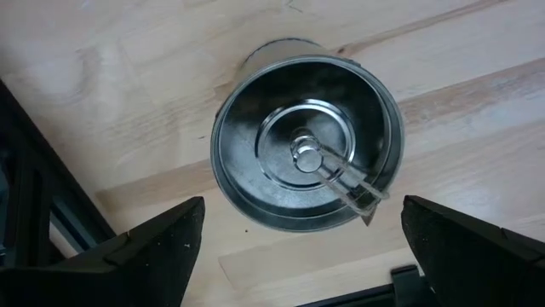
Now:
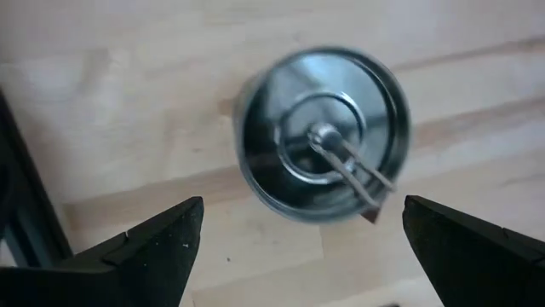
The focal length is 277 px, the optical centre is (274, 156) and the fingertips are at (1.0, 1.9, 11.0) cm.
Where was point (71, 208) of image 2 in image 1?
[102, 195]
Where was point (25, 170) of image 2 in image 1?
[54, 170]
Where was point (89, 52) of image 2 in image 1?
[80, 51]
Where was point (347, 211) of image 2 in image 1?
[338, 219]
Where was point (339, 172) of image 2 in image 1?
[324, 184]
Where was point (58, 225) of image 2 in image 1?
[96, 210]
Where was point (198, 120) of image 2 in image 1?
[198, 108]
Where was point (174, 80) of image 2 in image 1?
[166, 71]
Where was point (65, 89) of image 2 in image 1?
[69, 92]
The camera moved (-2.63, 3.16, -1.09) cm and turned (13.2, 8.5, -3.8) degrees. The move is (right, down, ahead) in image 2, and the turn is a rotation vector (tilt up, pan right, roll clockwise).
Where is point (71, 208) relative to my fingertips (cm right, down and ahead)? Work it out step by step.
Same point in image 1: (102, 195)
Lens distortion: small
Corrected for the turn = (102, 195) rotated by (-13.2, -8.5, 3.8) degrees = (20, 257)
Disparity in x = 20 - 71 = -51 px
Pixels from centre = 20 - 274 = -254 px
Depth = (focal length · move right - pixels from centre · move ahead) / disparity = (277 · (-2.63) - (-254) · (-1.09)) / (-51) = (-728.51 - 276.86) / (-51) = -1005.37 / (-51) = 19.7 cm
Right of the camera ≈ -14.7 cm
Down from the camera ≈ 3.8 cm
Offset = (right, down, depth) - fingertips = (-14.7, 3.8, 19.7) - (1.0, 1.9, 11.0) = (-15.7, 1.9, 8.7) cm
If I closed now, would that point be between the fingertips? no
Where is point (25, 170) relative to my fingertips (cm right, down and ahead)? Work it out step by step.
Same point in image 1: (54, 170)
Lens distortion: small
Corrected for the turn = (54, 170) rotated by (-13.2, -8.5, 3.8) degrees = (-36, 224)
Disparity in x = -36 - 25 = -61 px
Pixels from centre = -36 - 274 = -310 px
Depth = (focal length · move right - pixels from centre · move ahead) / disparity = (277 · (-2.63) - (-310) · (-1.09)) / (-61) = (-728.51 - 337.9) / (-61) = -1066.41 / (-61) = 17.5 cm
Right of the camera ≈ -16.0 cm
Down from the camera ≈ 0.9 cm
Offset = (right, down, depth) - fingertips = (-16.0, 0.9, 17.5) - (1.0, 1.9, 11.0) = (-17.0, -1.0, 6.5) cm
If I closed now, would that point be between the fingertips? no
